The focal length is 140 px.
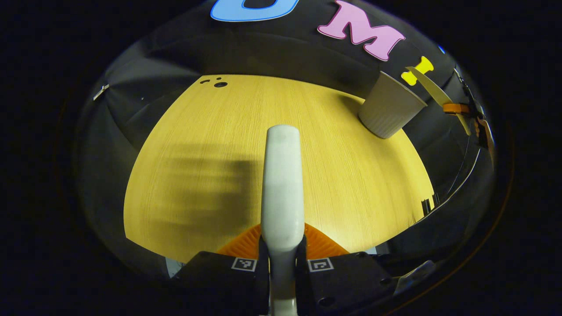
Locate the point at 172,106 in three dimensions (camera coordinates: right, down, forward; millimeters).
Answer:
(-365, -208, 335)

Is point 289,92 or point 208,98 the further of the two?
point 289,92

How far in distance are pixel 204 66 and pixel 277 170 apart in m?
0.68

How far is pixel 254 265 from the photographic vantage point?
6.2cm

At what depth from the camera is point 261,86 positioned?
48.0 cm

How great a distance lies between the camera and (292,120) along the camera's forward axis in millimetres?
380

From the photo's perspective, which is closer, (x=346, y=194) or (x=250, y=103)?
(x=346, y=194)

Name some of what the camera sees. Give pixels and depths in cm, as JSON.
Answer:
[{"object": "broom", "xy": [282, 184], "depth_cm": 11.8}]

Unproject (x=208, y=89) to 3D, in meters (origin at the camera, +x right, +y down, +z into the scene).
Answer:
(-0.276, -0.310, 0.421)

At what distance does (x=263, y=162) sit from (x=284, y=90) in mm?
377

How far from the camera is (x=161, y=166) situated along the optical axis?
0.23 metres

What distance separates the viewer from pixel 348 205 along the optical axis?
25.9cm

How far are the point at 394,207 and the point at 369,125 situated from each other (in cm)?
33.3

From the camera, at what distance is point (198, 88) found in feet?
1.37

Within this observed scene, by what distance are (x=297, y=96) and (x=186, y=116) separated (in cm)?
39.2

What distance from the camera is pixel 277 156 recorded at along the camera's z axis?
0.13m

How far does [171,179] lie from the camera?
0.712 ft

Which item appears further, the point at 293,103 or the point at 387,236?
the point at 293,103
